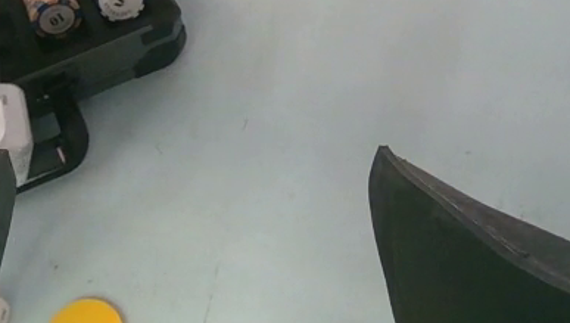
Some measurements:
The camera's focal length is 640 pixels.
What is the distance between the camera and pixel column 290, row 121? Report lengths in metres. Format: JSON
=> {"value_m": 0.466}
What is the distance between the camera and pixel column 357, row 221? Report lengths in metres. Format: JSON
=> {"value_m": 0.418}
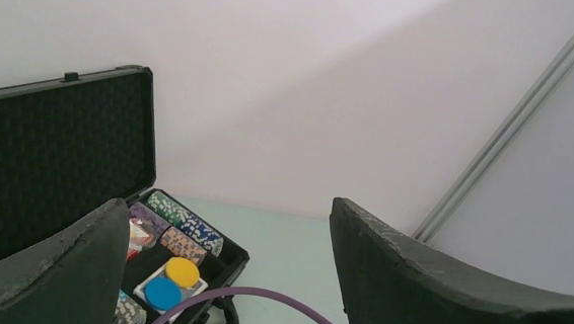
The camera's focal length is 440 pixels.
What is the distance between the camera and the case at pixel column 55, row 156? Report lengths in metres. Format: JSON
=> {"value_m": 0.552}
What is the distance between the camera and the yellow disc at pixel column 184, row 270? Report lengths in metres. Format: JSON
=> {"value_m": 0.610}
